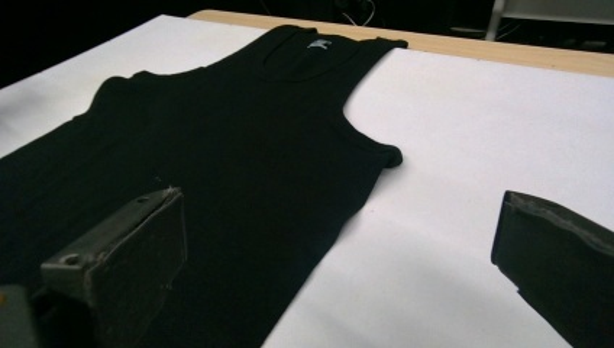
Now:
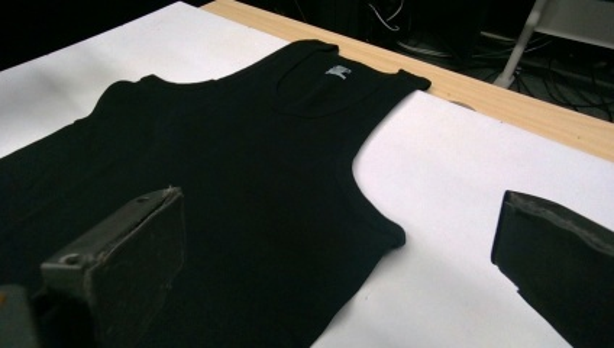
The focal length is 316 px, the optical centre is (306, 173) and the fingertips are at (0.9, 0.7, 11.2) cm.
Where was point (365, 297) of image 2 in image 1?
[371, 211]
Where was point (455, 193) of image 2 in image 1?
[444, 118]
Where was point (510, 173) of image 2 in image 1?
[493, 97]
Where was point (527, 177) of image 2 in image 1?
[510, 97]
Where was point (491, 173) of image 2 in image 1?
[475, 99]
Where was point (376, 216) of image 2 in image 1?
[371, 143]
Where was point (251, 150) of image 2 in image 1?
[245, 113]
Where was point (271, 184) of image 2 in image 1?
[268, 136]
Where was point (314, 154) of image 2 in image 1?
[306, 107]
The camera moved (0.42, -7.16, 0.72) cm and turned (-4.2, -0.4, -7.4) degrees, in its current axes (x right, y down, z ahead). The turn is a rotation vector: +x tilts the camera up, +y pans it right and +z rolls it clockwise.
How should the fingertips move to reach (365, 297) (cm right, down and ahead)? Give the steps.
Same point in image 1: (371, 211)
Lens distortion: small
Without the rotation = (371, 211) rotated by (4.2, 0.4, 7.4) degrees = (369, 196)
Parallax in y = 196 - 297 = -101 px
Pixels from centre = 196 - 173 = 23 px
Depth = (focal length * move down - pixels from centre * move ahead) / parallax = (316 * (-7.16) - 23 * 0.72) / (-101) = (-2262.56 - 16.56) / (-101) = -2279.12 / (-101) = 22.6 cm
Right of the camera = (x - centre x) * depth / focal length = (365 - 306) * 22.6 / 316 = 4.2 cm
Down from the camera = (y - centre y) * depth / focal length = (297 - 173) * 22.6 / 316 = 8.9 cm
Offset = (right, down, depth) - fingertips = (4.2, 8.9, 22.6) - (0.9, 0.7, 11.2) = (3.3, 8.2, 11.4) cm
Between the fingers? no
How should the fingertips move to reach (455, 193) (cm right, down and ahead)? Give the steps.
Same point in image 1: (444, 118)
Lens distortion: small
Without the rotation = (444, 118) rotated by (4.2, 0.4, 7.4) degrees = (456, 112)
Parallax in y = 112 - 193 = -81 px
Pixels from centre = 112 - 173 = -61 px
Depth = (focal length * move down - pixels from centre * move ahead) / parallax = (316 * (-7.16) - (-61) * 0.72) / (-81) = (-2262.56 - (-43.92)) / (-81) = -2218.64 / (-81) = 27.4 cm
Right of the camera = (x - centre x) * depth / focal length = (455 - 306) * 27.4 / 316 = 12.9 cm
Down from the camera = (y - centre y) * depth / focal length = (193 - 173) * 27.4 / 316 = 1.7 cm
Offset = (right, down, depth) - fingertips = (12.9, 1.7, 27.4) - (0.9, 0.7, 11.2) = (12.0, 1.0, 16.2) cm
Between the fingers? no
